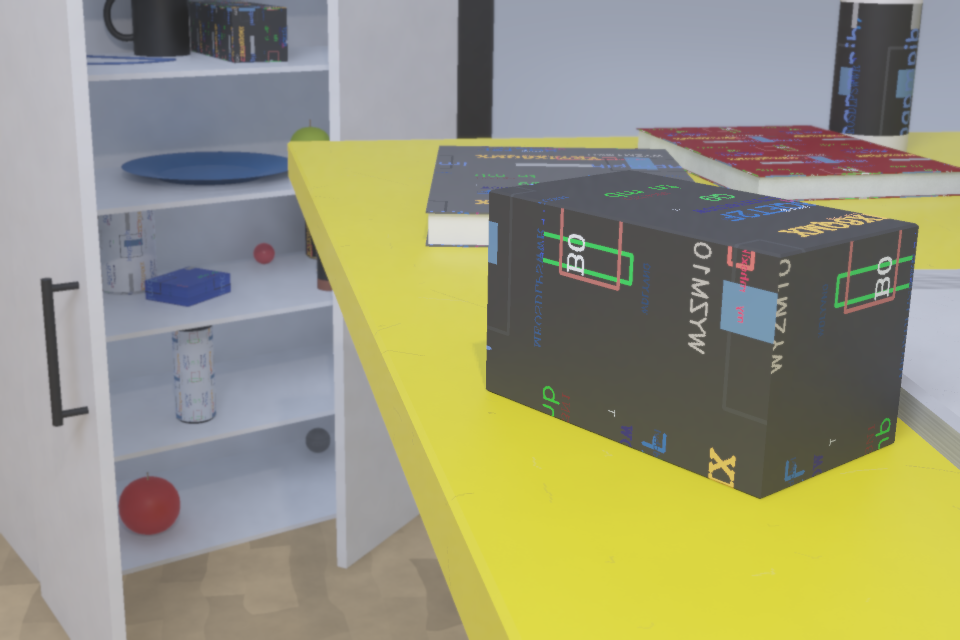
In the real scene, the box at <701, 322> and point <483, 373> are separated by 12.0 cm, point to point.
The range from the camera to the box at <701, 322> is 37.4 cm.
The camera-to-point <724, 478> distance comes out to 37.7 cm.
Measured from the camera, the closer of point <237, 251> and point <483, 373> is point <483, 373>.
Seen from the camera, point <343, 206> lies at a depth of 77.1 cm.
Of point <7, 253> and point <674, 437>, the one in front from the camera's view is point <674, 437>.
